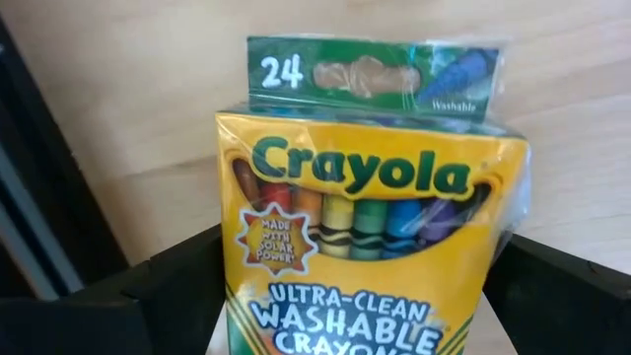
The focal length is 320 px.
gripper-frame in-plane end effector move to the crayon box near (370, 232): right 0 cm and up 2 cm
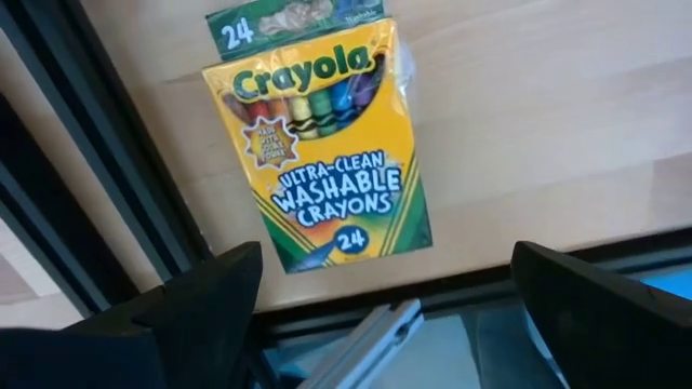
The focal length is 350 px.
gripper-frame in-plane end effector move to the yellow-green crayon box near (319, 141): left 2 cm and up 3 cm
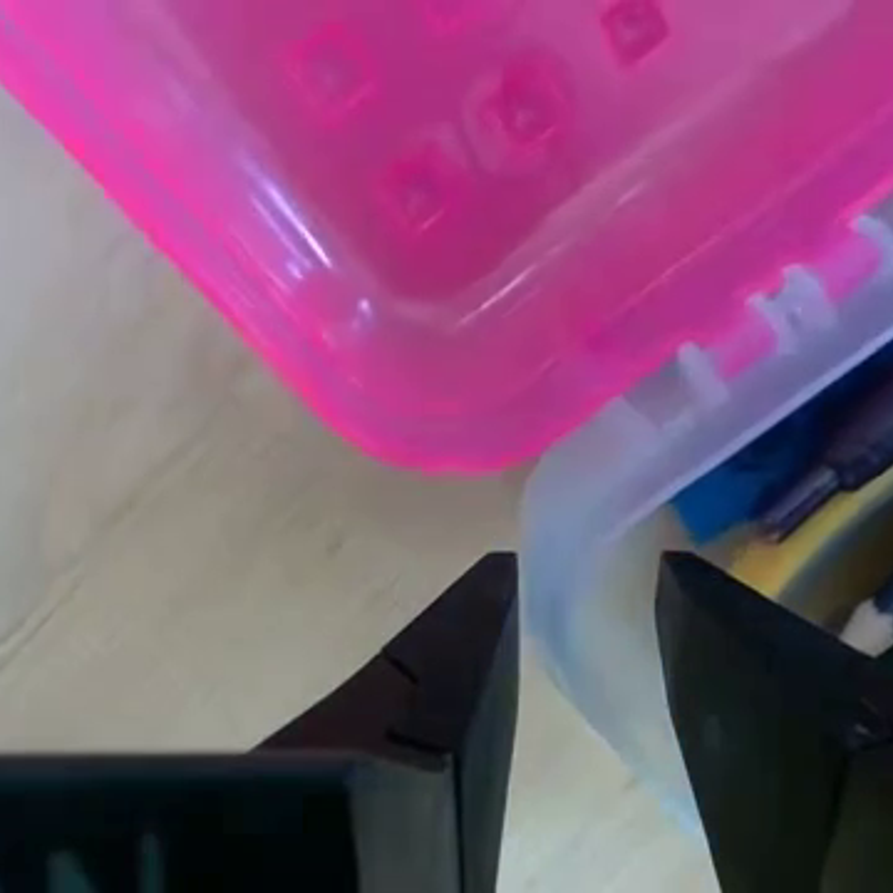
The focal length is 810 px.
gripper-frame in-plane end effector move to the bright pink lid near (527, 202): left 1 cm and up 5 cm
